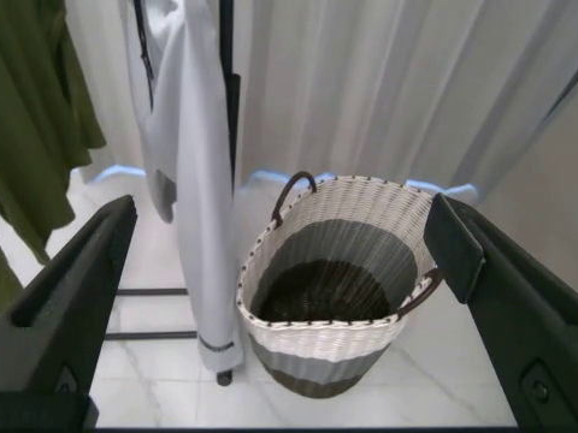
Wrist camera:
Operator: The surface at (x=110, y=194) from the surface at (x=465, y=126), distance? Answer in centimetres. Format: JSON
Robot: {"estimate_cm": 136.6}
Operator: I'd like to know how much farther the surface at (x=113, y=28) is than the surface at (x=12, y=153) from where the camera is. Answer in centimetres. Format: JSON
Robot: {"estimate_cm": 52.2}
Operator: How far apart are the surface at (x=113, y=28) and the surface at (x=214, y=297) in real space, point to point? Answer in centimetres. Format: JSON
Robot: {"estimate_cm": 93.1}
Operator: Seen from the camera, which is farther off, the surface at (x=208, y=318) or the surface at (x=465, y=126)? Format: JSON
Robot: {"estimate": "surface at (x=465, y=126)"}
Operator: Find the difference in distance from the camera, the surface at (x=110, y=194) versus the surface at (x=214, y=297). Answer in centimetres. Format: JSON
Robot: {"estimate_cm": 74.4}
Operator: How far is the surface at (x=117, y=66) from where the picture was taken? Answer in centimetres. Format: JSON
Robot: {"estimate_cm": 121.8}
